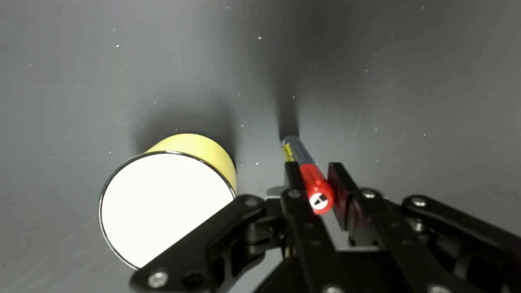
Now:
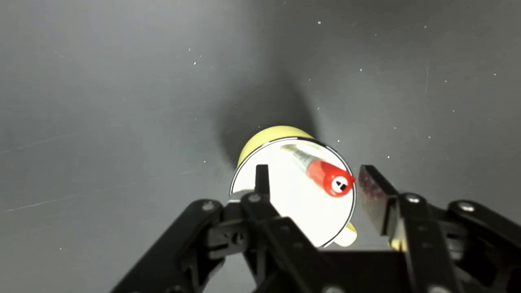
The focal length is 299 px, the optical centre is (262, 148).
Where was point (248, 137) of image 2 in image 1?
[162, 137]
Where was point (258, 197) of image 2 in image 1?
on the gripper
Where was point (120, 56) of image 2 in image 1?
[36, 16]
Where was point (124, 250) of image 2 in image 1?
[2, 225]
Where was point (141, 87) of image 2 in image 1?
[53, 55]
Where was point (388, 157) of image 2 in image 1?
hidden
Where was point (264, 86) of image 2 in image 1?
[190, 88]
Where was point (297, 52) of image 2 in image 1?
[231, 63]
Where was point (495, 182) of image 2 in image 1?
hidden
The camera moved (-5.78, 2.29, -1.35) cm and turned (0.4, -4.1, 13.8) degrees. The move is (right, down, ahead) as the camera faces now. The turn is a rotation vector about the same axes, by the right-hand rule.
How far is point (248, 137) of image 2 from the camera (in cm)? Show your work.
In image 1: (162, 137)
Lens distortion: small
With the camera's turn undone = (162, 137) rotated by (-0.4, 4.1, -13.8) degrees = (186, 160)
Disparity in x = 186 − 248 = -62 px
Pixels from centre = 186 − 262 = -76 px
Depth = (focal length × move right − pixels from centre × move ahead) / disparity = (299 × (-5.78) − (-76) × (-1.35)) / (-62) = (-1728.22 − 102.6) / (-62) = -1830.82 / (-62) = 29.5 cm
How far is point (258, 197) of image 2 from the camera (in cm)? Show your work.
In image 1: it moves with the camera, so can't triangulate
Depth ≈ 12.5 cm
